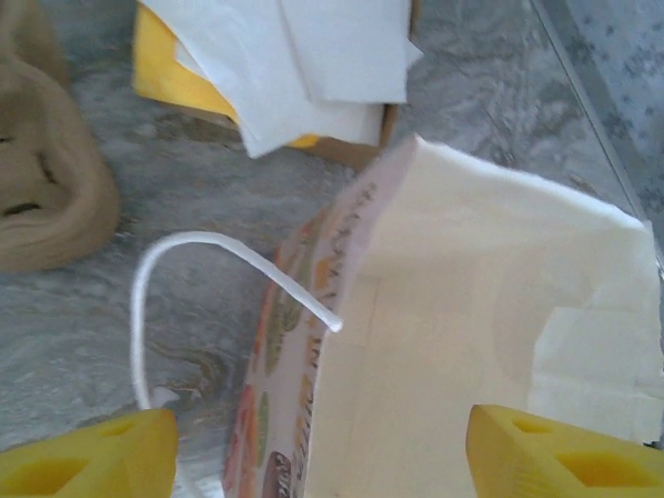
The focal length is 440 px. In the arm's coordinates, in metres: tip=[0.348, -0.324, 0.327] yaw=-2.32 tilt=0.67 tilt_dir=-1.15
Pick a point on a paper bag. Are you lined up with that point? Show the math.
Paper bag: pixel (460, 247)
Where the gripper would land if it went straight down: (217, 361)
Gap right in the picture ≈ 0.130 m
Gap up in the picture ≈ 0.075 m
Picture right, in the arm's axes = (cos(yaw), sin(yaw)) = (cos(-2.32), sin(-2.32)) = (-0.681, -0.732)
Picture up, in the arm's axes = (-sin(yaw), cos(yaw)) = (0.732, -0.681)
Move = gap right * picture right + gap up * picture up = 0.130 * (-0.681, -0.732) + 0.075 * (0.732, -0.681) = (-0.034, -0.146) m
Target = tip + move = (0.348, -0.324) + (-0.034, -0.146) = (0.314, -0.470) m
Distance to move = sqrt((-0.034)^2 + (-0.146)^2) = 0.150 m
Lined up (within 0.02 m)? 0.150 >= 0.02, so no
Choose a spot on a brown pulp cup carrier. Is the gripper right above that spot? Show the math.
Brown pulp cup carrier: pixel (36, 195)
Where the gripper would land if it went straight down: (217, 361)
Gap right in the picture ≈ -0.123 m
Gap up in the picture ≈ 0.109 m
Picture right, in the arm's axes = (cos(yaw), sin(yaw)) = (cos(-2.32), sin(-2.32)) = (-0.681, -0.732)
Picture up, in the arm's axes = (-sin(yaw), cos(yaw)) = (0.732, -0.681)
Move = gap right * picture right + gap up * picture up = -0.123 * (-0.681, -0.732) + 0.109 * (0.732, -0.681) = (0.164, 0.016) m
Target = tip + move = (0.348, -0.324) + (0.164, 0.016) = (0.512, -0.308) m
Distance to move = sqrt(0.164^2 + 0.016^2) = 0.165 m
Lined up (within 0.02 m)? 0.165 >= 0.02, so no
